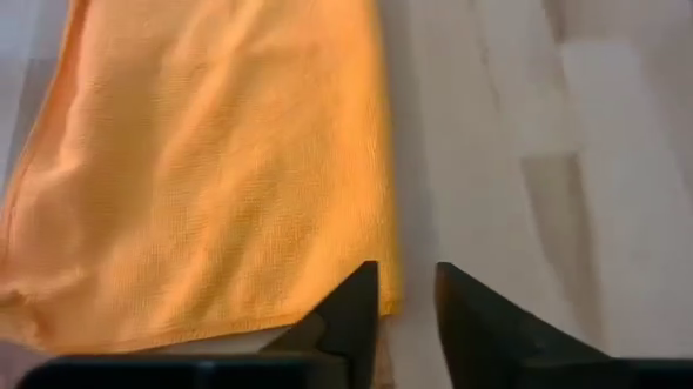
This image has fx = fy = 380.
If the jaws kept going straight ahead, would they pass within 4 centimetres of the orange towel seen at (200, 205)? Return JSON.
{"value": false}
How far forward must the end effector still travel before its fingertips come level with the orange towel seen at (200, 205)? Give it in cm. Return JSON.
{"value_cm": 9.1}
